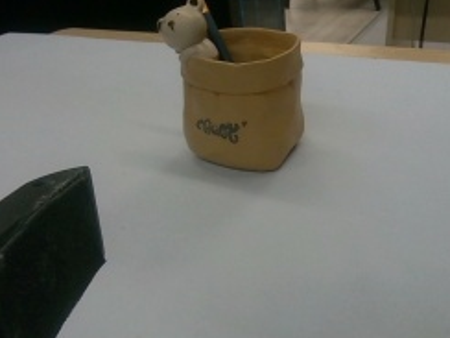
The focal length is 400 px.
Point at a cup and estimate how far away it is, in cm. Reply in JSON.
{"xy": [244, 98], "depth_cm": 24.1}
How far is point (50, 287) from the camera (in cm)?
7.0
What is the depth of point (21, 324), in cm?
6.2
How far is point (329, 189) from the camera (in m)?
0.25
